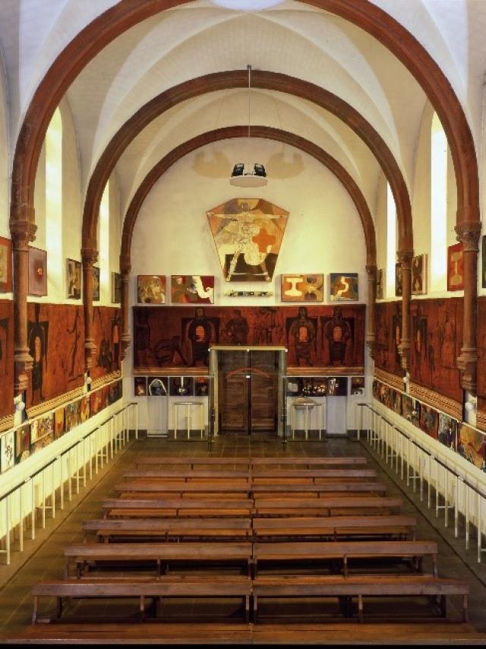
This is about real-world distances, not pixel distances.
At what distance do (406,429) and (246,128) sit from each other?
1057 centimetres

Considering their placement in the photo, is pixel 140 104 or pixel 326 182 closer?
pixel 140 104

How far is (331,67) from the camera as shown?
1473cm

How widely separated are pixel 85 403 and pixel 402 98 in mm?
10131

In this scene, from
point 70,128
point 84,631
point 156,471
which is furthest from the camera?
point 70,128

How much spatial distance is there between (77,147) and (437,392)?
980 centimetres

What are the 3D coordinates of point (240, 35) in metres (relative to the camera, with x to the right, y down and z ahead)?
(-0.06, -6.57, 14.42)

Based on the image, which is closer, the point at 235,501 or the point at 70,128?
the point at 235,501

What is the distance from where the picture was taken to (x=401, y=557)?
8.77 metres

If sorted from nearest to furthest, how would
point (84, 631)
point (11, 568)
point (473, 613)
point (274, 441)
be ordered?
point (84, 631) → point (473, 613) → point (11, 568) → point (274, 441)

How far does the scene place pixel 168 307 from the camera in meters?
20.2

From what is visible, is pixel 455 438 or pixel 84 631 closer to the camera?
pixel 84 631

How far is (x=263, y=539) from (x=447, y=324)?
5772 millimetres

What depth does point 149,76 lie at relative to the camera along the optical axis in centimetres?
1457

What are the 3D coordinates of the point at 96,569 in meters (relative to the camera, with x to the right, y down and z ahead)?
(-2.01, 3.37, 8.73)

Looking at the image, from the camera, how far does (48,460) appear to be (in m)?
12.5

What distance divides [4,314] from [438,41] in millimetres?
8275

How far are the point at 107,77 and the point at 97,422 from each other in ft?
27.9

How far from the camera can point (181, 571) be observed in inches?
346

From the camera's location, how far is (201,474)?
37.3 feet

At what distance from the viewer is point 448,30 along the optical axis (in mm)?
10062

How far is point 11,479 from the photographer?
1059cm

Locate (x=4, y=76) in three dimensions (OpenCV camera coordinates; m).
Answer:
(-3.88, -4.04, 10.35)
